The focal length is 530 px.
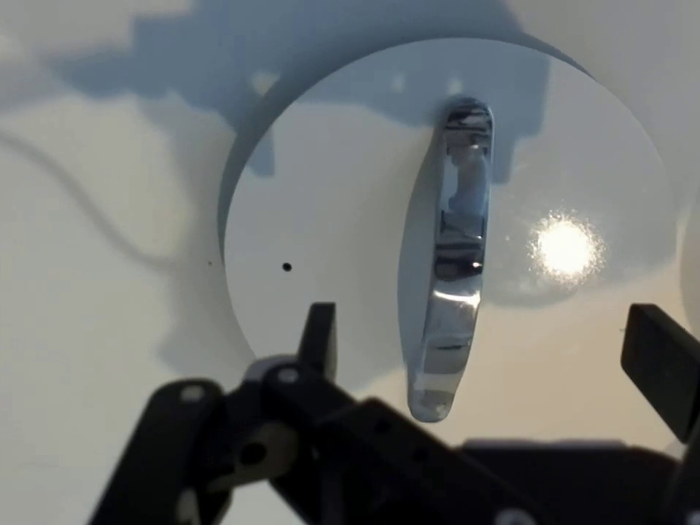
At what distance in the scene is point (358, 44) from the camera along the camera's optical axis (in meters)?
0.220

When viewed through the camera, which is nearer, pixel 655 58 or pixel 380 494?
pixel 380 494

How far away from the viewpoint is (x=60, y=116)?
0.242 m

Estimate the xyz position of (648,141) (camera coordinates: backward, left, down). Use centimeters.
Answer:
(-21.7, -12.5, -5.1)

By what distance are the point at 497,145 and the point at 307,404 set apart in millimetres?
156

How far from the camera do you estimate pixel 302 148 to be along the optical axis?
0.227 meters

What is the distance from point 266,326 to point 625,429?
201 mm

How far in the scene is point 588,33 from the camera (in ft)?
0.692

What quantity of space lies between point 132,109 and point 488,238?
0.546ft

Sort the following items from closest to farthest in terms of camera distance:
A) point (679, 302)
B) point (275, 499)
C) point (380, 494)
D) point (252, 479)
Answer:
point (380, 494) < point (252, 479) < point (679, 302) < point (275, 499)

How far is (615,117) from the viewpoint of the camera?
0.213m

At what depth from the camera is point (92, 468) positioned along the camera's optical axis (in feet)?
1.065

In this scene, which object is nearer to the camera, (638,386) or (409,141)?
(638,386)

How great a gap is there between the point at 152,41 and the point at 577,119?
17.8 centimetres

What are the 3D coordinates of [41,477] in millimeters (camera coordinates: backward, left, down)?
(-330, 183, 128)

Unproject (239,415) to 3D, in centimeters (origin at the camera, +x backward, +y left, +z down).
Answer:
(-11.2, 2.3, 3.2)

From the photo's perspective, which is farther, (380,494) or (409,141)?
(409,141)

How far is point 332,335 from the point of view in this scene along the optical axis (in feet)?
0.455

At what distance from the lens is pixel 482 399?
279 mm

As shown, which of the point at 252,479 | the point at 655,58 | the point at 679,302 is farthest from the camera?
the point at 679,302

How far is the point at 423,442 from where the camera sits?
0.087 metres

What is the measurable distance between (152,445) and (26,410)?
26.5cm

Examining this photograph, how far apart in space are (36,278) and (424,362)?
0.196 metres
